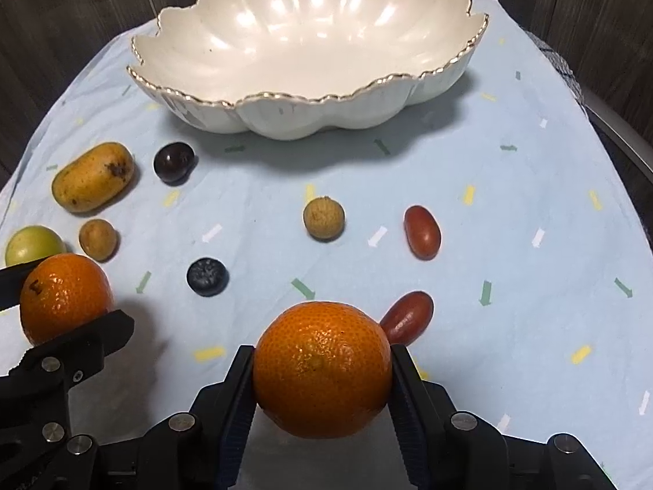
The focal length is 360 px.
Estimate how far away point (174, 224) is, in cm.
21.1
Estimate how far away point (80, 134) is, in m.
0.274
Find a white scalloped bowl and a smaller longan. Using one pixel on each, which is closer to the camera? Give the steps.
White scalloped bowl: pixel (285, 55), depth: about 28.6 cm
Smaller longan: pixel (323, 215), depth: about 18.2 cm
Depths: 18.2 < 28.6
Closer: smaller longan
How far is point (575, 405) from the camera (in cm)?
13.3
